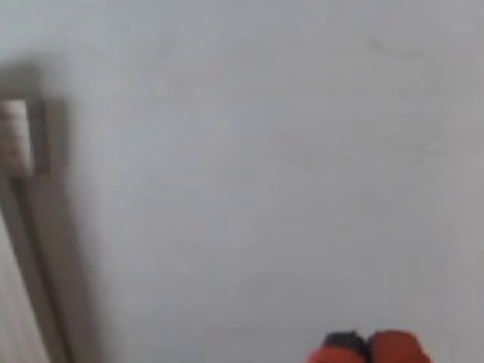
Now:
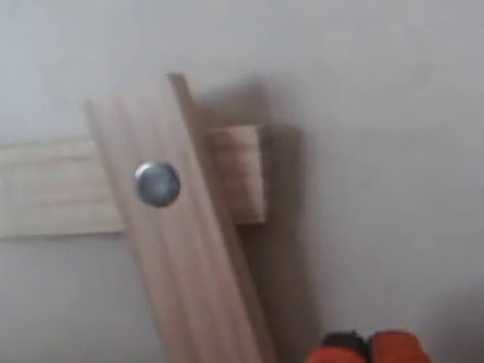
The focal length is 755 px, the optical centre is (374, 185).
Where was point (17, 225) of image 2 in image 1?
out of view
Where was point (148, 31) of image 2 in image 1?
out of view
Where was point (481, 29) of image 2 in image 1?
[197, 20]
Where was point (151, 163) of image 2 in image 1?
out of view
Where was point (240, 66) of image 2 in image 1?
[16, 51]
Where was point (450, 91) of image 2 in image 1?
[177, 68]
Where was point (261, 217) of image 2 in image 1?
[30, 172]
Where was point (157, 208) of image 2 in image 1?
out of view
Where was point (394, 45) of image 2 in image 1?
[133, 32]
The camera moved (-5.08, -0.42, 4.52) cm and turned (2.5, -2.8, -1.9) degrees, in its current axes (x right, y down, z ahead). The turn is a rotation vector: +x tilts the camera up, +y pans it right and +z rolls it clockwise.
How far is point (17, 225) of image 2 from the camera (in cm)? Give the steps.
Match in image 1: out of view, so can't triangulate
Estimated depth ≈ 14.8 cm
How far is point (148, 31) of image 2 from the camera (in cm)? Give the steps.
Match in image 1: out of view, so can't triangulate
Estimated depth ≈ 14.8 cm
